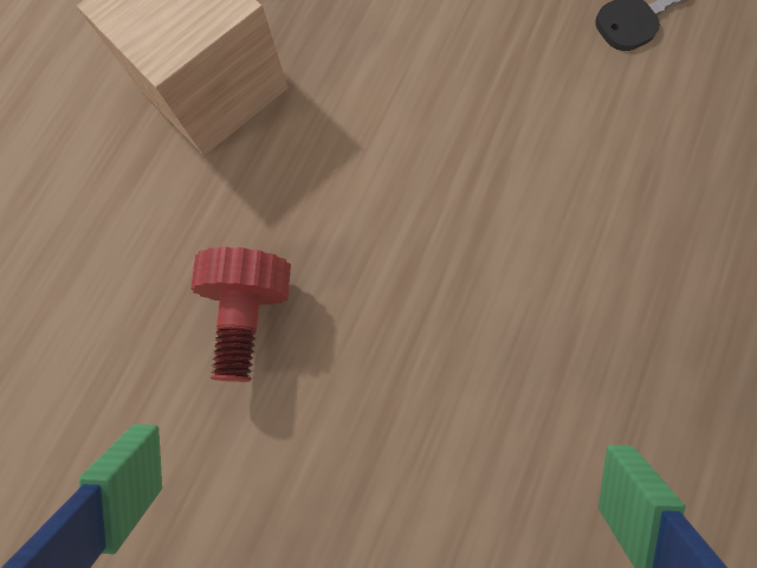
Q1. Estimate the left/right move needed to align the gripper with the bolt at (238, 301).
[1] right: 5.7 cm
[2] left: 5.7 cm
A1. 2

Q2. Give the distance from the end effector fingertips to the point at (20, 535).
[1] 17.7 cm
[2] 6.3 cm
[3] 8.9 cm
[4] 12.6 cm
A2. 1

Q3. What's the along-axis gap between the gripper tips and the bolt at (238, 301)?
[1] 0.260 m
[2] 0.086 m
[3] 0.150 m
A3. 2

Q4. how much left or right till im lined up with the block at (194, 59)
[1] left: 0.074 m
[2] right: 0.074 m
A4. 1

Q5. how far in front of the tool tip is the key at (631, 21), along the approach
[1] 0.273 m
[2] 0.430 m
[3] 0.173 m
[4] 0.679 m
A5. 3

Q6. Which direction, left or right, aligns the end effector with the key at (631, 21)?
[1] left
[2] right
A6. 2

